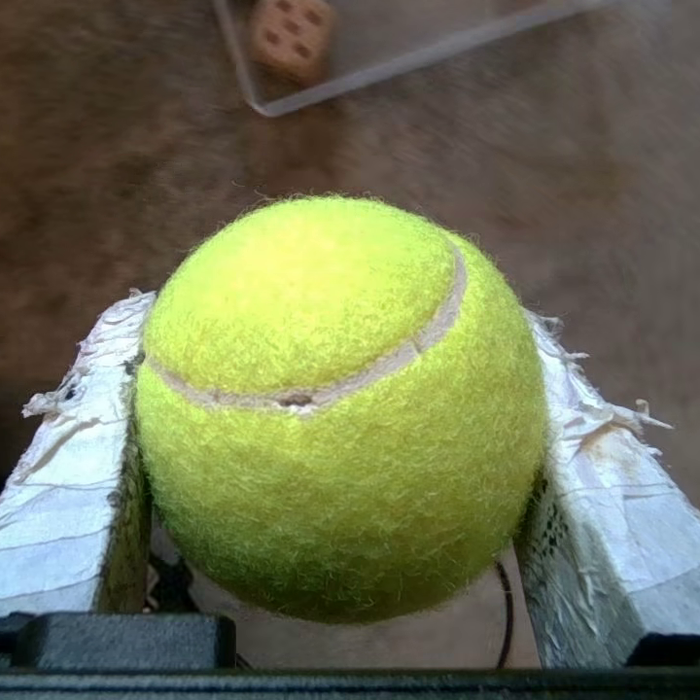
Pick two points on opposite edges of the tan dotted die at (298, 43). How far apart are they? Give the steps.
True size ≈ 5.3 cm
Edge pixels: (252, 43), (330, 43)
Size in pixels = 330 − 252 = 78 px
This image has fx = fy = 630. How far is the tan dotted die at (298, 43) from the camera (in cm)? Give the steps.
Distance from the camera = focal length × true size / size in pixels = 630 × 5.3 / 78 = 42.8 cm
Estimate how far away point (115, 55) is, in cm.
48.0
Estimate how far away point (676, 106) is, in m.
0.471
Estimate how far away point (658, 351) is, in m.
0.507
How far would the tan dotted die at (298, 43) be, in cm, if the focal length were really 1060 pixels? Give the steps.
Distance from the camera = focal length × true size / size in pixels = 1060 × 5.3 / 78 = 72.0 cm
